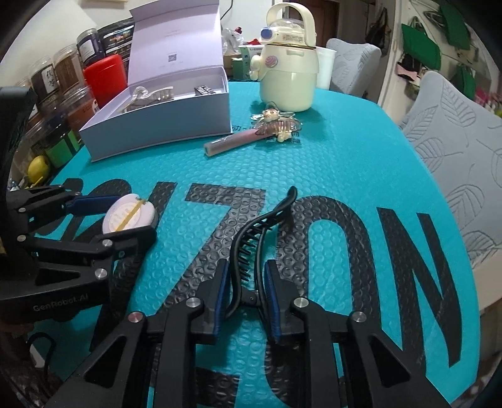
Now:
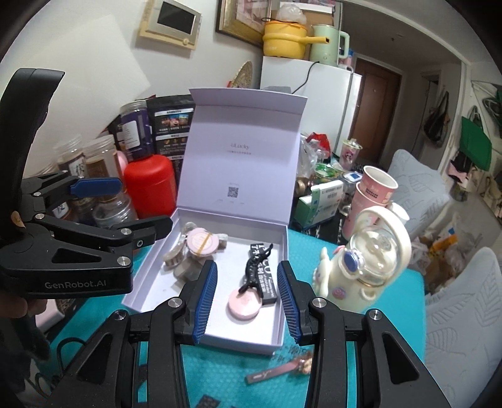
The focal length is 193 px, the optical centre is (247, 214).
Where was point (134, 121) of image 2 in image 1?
[89, 40]
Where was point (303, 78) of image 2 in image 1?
[228, 5]
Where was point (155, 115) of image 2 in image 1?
[104, 37]
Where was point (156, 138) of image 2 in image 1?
[106, 51]
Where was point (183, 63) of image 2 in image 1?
[119, 13]
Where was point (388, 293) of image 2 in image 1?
[342, 105]
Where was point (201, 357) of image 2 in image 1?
[154, 154]
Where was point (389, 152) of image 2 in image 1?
hidden
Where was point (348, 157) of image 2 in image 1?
hidden
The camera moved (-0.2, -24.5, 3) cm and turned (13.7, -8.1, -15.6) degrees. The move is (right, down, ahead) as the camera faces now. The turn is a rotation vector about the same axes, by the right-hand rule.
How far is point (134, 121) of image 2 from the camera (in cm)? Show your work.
Same point in image 1: (89, 40)
Lens distortion: too large to triangulate
Estimated depth ~ 28.7 cm
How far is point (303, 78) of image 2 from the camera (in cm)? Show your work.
Same point in image 1: (228, 5)
Lens distortion: too large to triangulate
Estimated depth ~ 73.7 cm
